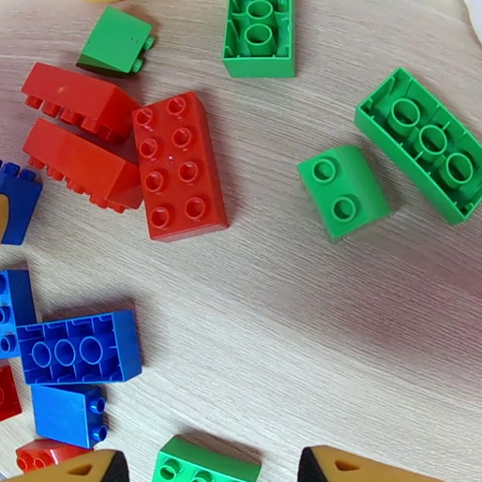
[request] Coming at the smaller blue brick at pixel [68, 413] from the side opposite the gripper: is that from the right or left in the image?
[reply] left
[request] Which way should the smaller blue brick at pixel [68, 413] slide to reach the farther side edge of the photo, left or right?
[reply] right
